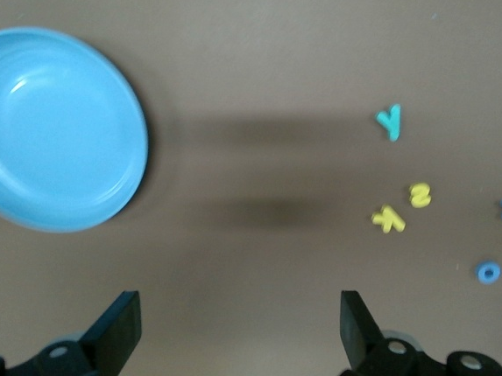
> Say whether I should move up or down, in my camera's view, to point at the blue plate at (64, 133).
up
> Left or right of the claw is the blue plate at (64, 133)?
left
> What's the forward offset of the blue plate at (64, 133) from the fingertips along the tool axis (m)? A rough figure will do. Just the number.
0.18
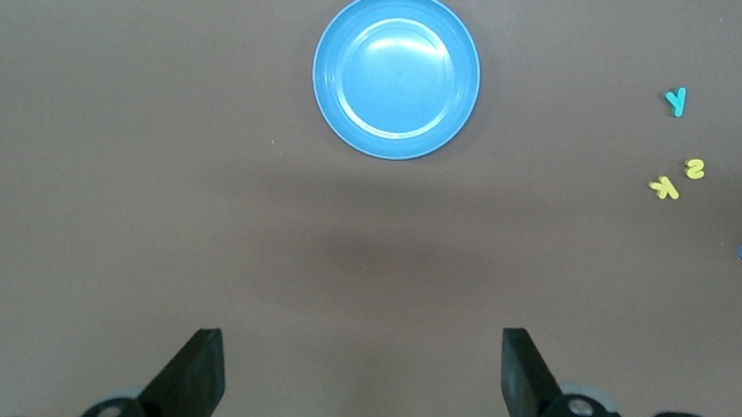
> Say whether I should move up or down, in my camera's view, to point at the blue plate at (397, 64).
up
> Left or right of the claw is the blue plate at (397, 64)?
right
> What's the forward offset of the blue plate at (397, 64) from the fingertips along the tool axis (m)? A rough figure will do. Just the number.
0.42
